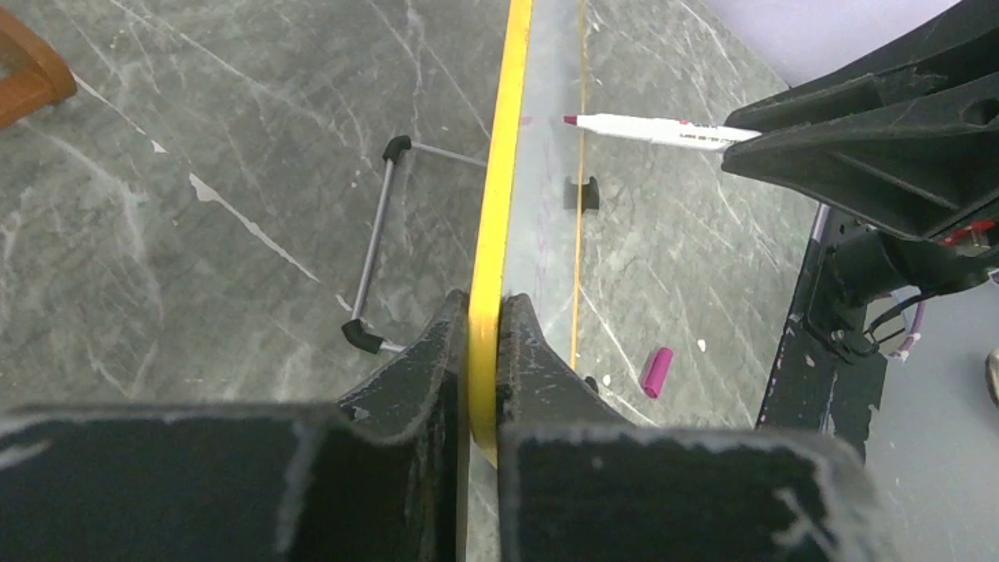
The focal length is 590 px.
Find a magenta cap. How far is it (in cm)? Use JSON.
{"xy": [661, 362], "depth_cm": 45.7}
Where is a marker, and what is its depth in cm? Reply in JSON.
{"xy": [657, 129], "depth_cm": 22.5}
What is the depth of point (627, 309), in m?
0.47
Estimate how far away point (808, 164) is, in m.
0.22
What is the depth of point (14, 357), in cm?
27.9
